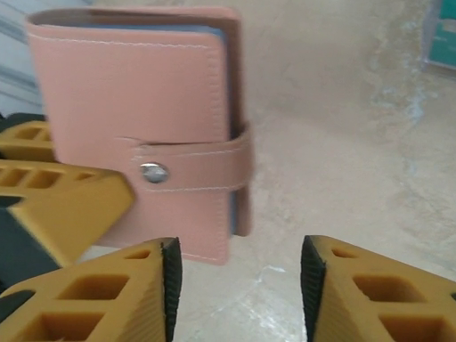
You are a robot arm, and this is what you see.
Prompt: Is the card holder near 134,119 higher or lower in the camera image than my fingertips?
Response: Higher

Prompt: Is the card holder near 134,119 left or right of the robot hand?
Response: Left

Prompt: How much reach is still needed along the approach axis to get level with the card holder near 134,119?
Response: 4.0 centimeters

